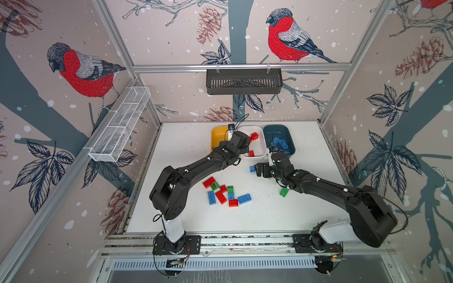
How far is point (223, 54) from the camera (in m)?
0.927
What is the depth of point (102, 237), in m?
0.748
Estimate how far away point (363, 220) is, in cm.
42.7
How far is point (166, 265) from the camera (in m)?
0.712
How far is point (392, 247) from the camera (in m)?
0.740
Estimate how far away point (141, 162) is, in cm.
107.8
